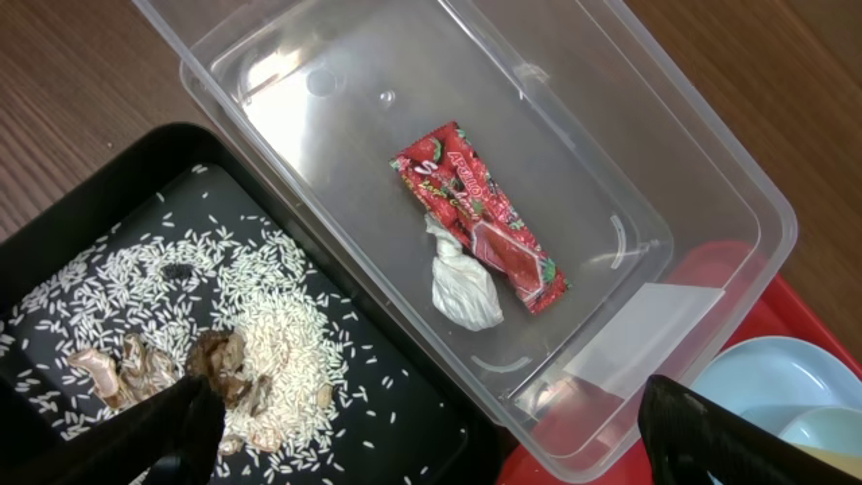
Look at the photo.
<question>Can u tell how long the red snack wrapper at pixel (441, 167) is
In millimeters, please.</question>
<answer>135 mm or so.</answer>
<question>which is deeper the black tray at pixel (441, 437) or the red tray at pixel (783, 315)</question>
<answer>I think the red tray.</answer>
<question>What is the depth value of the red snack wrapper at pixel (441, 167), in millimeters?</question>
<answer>I'd say 282 mm.</answer>
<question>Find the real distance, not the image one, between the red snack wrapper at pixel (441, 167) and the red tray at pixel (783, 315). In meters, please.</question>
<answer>I'd say 0.292 m.</answer>
